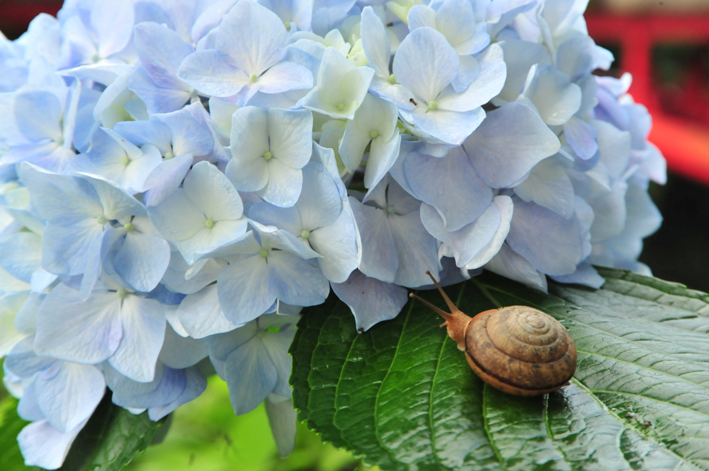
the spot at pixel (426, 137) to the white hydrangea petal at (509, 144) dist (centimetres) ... 2
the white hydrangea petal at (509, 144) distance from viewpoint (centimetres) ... 18
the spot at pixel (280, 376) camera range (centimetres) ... 19
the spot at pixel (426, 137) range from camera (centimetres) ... 17
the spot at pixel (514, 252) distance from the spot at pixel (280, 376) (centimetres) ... 6
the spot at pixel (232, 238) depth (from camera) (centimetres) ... 16
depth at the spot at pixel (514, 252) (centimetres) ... 18
